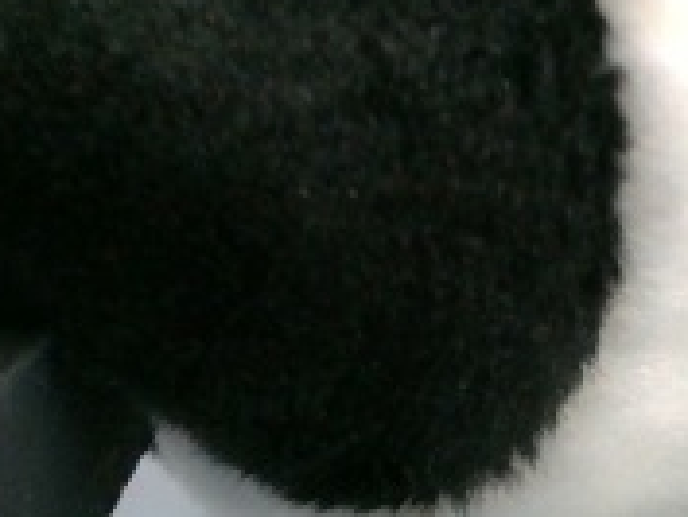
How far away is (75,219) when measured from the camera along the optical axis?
0.216 ft

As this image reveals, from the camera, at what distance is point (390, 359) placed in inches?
2.63

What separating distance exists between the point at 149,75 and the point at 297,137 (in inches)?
0.43

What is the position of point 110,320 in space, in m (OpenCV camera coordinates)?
(-0.019, 0.005, 0.072)

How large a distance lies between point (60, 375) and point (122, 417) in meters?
0.015

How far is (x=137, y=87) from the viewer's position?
0.059 m

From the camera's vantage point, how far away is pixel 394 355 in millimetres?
67

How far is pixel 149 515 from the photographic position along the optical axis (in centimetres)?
23.3

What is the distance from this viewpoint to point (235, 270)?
65 millimetres

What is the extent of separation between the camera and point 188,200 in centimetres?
6.2

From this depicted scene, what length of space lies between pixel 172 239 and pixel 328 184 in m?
0.013

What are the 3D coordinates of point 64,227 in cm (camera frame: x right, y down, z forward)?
(-2.1, -0.2, 6.7)

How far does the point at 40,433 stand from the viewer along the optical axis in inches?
2.98

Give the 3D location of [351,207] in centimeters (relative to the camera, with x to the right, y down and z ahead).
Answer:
(0.1, -0.4, 6.1)

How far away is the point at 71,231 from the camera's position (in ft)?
0.219
